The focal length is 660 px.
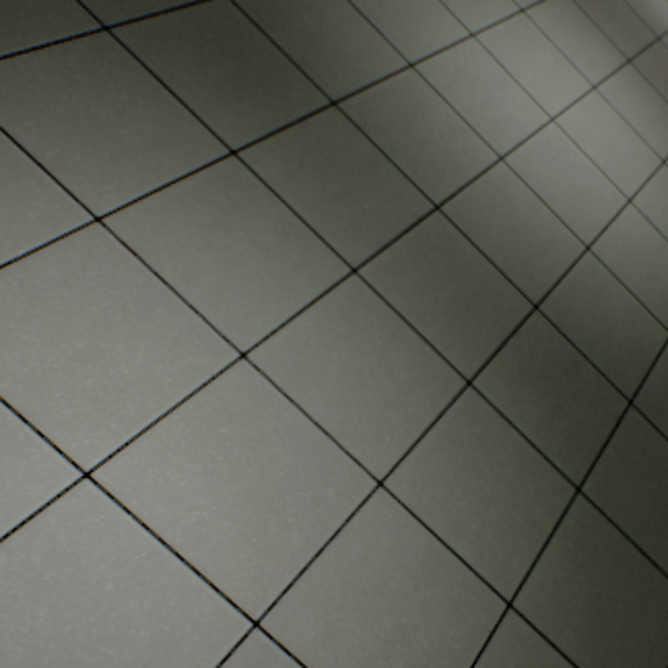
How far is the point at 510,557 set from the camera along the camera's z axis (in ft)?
5.84

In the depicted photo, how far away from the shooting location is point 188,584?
148 centimetres

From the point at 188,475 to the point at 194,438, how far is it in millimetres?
99

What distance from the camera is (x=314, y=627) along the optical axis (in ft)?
4.93

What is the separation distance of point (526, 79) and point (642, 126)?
0.73 metres

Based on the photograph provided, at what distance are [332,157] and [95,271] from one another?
3.01ft

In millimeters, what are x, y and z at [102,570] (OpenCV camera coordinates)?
(-486, 511, 1441)

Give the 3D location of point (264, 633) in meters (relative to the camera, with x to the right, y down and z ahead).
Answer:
(-0.16, 0.69, 1.46)

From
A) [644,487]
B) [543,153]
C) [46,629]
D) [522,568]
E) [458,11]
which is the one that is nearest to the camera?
[46,629]

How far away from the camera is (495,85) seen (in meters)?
3.02

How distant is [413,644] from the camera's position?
5.09 ft

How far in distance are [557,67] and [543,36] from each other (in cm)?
20

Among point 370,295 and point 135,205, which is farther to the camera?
point 370,295

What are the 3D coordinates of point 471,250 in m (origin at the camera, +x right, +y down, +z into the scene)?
(0.50, -0.29, 2.41)

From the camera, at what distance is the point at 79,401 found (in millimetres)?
1635

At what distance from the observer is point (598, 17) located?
12.4 ft

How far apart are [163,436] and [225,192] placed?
81 cm

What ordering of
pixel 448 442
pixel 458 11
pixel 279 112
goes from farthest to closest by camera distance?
pixel 458 11 → pixel 279 112 → pixel 448 442

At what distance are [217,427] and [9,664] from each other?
0.66 metres

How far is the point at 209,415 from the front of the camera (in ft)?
5.64

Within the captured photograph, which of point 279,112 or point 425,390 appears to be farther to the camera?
point 279,112

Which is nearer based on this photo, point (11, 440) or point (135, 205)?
point (11, 440)

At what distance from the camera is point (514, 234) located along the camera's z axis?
255 cm
